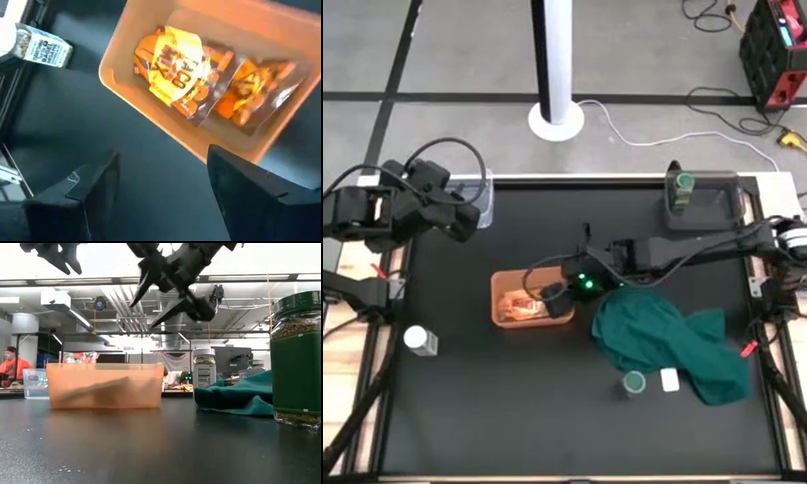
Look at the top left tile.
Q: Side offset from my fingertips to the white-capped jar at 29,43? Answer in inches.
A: That's 7.2 in to the left.
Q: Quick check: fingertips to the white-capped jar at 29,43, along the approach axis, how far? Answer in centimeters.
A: Around 23.6 cm forward.
